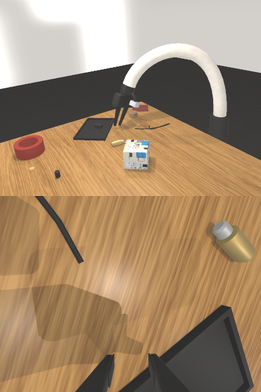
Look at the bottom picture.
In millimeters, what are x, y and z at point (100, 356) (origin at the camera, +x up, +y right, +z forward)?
(-55, -26, 122)

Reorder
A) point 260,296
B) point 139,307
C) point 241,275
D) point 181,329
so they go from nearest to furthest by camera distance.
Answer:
point 139,307 < point 181,329 < point 241,275 < point 260,296

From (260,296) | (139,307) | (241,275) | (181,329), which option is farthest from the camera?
(260,296)

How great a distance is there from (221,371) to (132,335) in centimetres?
14.6

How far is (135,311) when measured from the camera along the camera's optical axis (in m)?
0.127

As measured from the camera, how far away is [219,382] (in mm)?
186

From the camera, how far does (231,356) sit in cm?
18.7

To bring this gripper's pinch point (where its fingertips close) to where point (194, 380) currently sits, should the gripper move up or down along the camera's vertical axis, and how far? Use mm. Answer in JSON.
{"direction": "down", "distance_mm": 47}

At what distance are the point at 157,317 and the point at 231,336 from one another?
11.0cm

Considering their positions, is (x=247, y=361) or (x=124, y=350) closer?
(x=124, y=350)

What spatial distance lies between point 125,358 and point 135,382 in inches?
1.04

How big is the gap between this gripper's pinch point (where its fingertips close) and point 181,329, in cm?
6.5

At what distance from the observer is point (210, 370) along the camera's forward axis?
0.575 feet

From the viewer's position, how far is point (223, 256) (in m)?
0.156

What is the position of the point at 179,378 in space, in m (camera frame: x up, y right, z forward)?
(-0.095, 0.056, 0.158)

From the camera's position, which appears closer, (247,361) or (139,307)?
(139,307)

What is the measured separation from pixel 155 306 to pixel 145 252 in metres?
0.051

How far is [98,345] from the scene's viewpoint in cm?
12.0

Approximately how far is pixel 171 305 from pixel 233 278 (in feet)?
0.305

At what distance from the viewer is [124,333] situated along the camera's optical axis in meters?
0.127

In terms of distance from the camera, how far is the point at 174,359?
139mm

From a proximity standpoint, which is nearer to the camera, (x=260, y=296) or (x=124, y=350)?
(x=124, y=350)

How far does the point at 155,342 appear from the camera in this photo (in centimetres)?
14.1

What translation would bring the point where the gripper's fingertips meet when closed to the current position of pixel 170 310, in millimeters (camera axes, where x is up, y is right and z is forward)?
(40, 40, 21)

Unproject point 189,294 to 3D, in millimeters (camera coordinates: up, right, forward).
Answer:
(-1, 62, 147)

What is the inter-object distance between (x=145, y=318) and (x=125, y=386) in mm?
70
